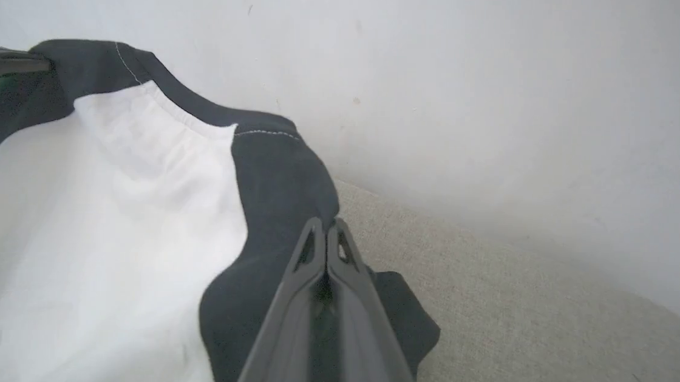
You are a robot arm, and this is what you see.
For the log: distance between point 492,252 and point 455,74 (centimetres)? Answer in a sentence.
A string stretched from point 492,252 to point 455,74 would measure 17.9 centimeters.
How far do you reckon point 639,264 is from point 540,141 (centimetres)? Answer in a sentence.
Measured point to point, point 639,264 and point 540,141 are 21.9 centimeters apart.
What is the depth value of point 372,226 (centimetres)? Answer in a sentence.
From the viewpoint of this photo, point 372,226 is 29.1 centimeters away.
